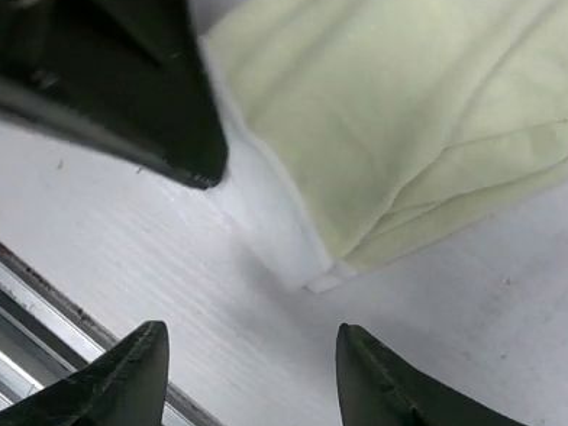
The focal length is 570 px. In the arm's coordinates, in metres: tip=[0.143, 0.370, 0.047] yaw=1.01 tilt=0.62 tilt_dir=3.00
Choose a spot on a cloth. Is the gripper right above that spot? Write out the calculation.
Cloth: at (449, 61)
Spot straight below the gripper: (281, 269)
Gap right in the picture ≈ 0.046 m
Gap up in the picture ≈ 0.067 m
Picture right, in the arm's axes = (cos(yaw), sin(yaw)) = (cos(1.01), sin(1.01)) = (0.532, 0.847)
Picture up, in the arm's axes = (-sin(yaw), cos(yaw)) = (-0.847, 0.532)
Move = gap right · picture right + gap up · picture up = 0.046 · (0.532, 0.847) + 0.067 · (-0.847, 0.532) = (-0.032, 0.075) m
Goal = tip + move = (0.143, 0.370) + (-0.032, 0.075) = (0.111, 0.445) m
Distance to move = √((-0.032)² + 0.075²) = 0.082 m
Lined up (within 0.02 m)? 0.082 ≥ 0.02, so no
